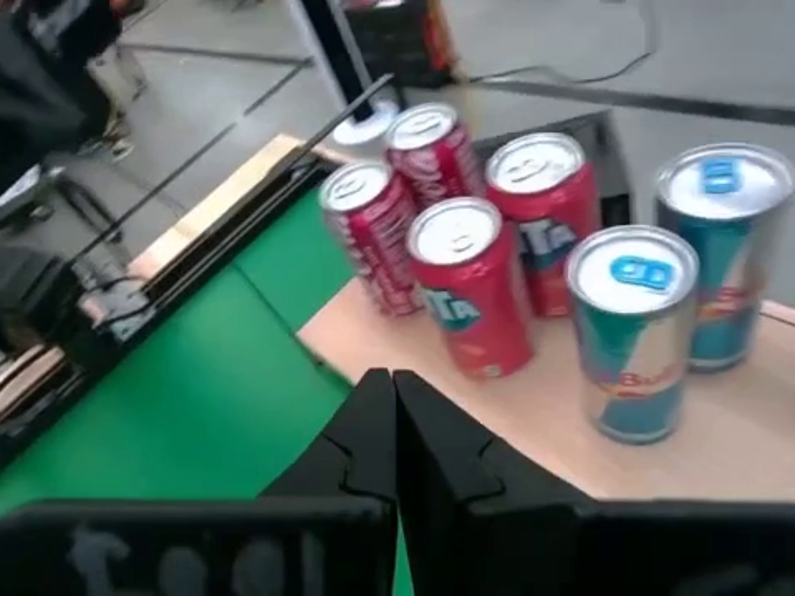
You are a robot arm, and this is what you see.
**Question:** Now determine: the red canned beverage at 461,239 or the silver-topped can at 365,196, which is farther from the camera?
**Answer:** The silver-topped can

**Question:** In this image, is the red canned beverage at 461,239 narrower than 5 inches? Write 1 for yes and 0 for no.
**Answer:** 1

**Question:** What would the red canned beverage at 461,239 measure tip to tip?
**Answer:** 4.9 inches

